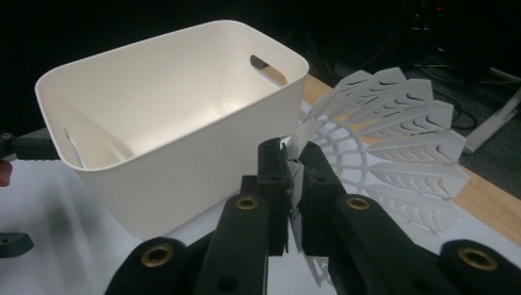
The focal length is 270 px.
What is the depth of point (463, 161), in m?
1.206
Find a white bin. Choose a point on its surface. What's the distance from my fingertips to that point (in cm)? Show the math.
Where the fingertips would meet: pixel (281, 162), depth ≈ 11.2 cm
White bin: pixel (161, 108), depth ≈ 40.4 cm
Ahead = object depth − fingertip depth = 40.4 − 11.2 = 29.2 cm
Right of the fingertips ≈ -15.8 cm
Down from the fingertips ≈ -6.4 cm
Distance = √(ahead² + right² + down²) = √(29.2² + (-15.8)² + (-6.4)²) = 33.8 cm
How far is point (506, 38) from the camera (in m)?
1.176
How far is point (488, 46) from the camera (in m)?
1.280
